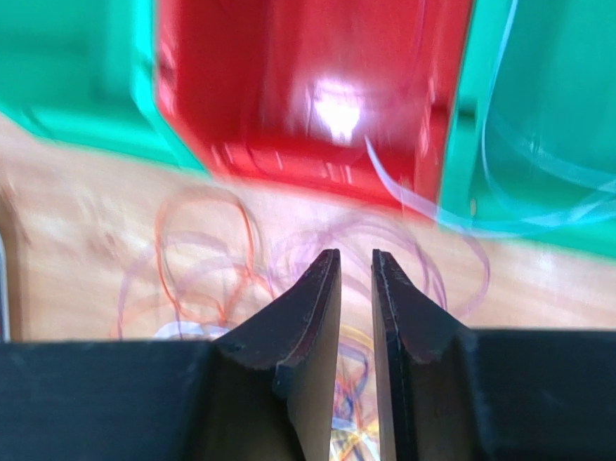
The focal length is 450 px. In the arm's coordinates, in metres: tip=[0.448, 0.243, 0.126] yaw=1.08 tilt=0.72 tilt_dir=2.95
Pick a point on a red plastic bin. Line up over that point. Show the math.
Red plastic bin: pixel (313, 41)
Where the gripper would land: (394, 213)
Offset right in the image ≈ -0.049 m
Offset up in the image ≈ 0.085 m
Image right, in the arm's axes = (cos(yaw), sin(yaw)) = (cos(1.08), sin(1.08)) = (0.471, 0.882)
Image up, in the arm's axes = (-sin(yaw), cos(yaw)) = (-0.882, 0.471)
Move = offset right × image right + offset up × image up = -0.049 × (0.471, 0.882) + 0.085 × (-0.882, 0.471) = (-0.098, -0.003) m
Target = tip + move = (0.448, 0.243) + (-0.098, -0.003) = (0.350, 0.240) m
Distance to move = √((-0.098)² + (-0.003)²) = 0.098 m
Lined up to begin with (within 0.02 m)? 0.098 ≥ 0.02, so no
